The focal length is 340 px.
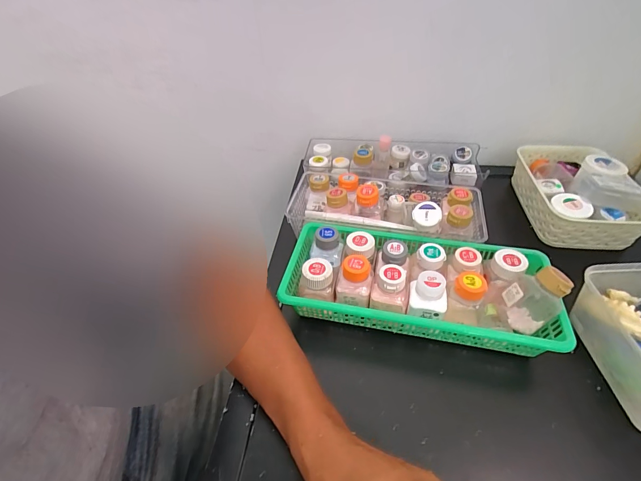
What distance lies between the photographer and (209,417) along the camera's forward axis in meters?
0.45

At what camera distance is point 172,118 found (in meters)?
0.73

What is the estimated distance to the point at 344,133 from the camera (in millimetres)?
655

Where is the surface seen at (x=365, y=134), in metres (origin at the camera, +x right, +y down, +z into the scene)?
(0.088, -0.208, 0.655)

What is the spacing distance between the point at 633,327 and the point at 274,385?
36.4 cm

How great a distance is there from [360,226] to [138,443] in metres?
0.39

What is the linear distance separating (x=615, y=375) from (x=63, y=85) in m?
1.04

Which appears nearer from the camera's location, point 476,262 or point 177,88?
point 476,262

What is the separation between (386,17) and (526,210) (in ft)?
1.23

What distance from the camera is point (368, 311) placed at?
35.2 cm

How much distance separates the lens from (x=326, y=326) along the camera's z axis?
1.342ft

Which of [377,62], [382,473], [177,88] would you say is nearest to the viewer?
[382,473]

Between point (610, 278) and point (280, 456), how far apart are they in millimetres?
403

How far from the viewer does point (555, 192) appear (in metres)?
0.49

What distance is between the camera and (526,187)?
0.54m

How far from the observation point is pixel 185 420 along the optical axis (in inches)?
17.41

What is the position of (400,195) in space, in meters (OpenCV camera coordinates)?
(0.122, -0.069, 0.510)

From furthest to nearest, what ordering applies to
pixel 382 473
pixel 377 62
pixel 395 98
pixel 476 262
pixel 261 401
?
pixel 395 98 > pixel 377 62 > pixel 476 262 > pixel 261 401 > pixel 382 473

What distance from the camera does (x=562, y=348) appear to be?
319mm

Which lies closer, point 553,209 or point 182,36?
point 553,209

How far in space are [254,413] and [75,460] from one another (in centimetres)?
15.0

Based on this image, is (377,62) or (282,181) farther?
(282,181)

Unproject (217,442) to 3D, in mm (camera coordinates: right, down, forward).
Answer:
(-98, 191, 318)
